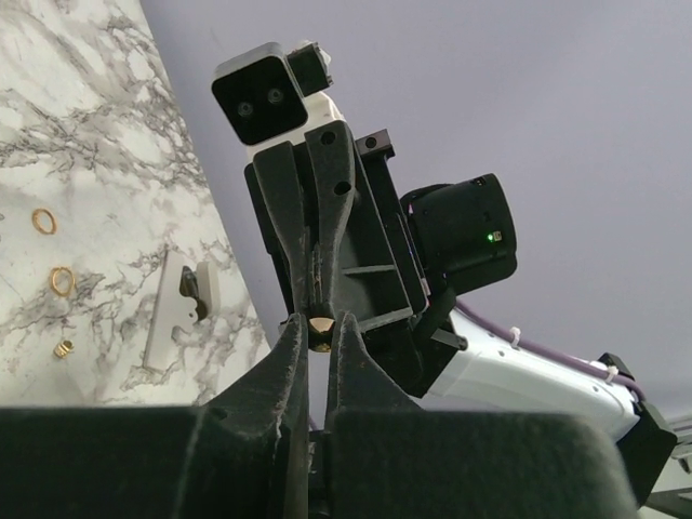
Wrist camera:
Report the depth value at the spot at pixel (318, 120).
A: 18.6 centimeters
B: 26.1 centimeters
B
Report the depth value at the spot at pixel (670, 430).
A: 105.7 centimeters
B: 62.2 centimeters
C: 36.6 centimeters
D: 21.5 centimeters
C
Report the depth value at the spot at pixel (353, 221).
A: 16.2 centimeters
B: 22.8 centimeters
B
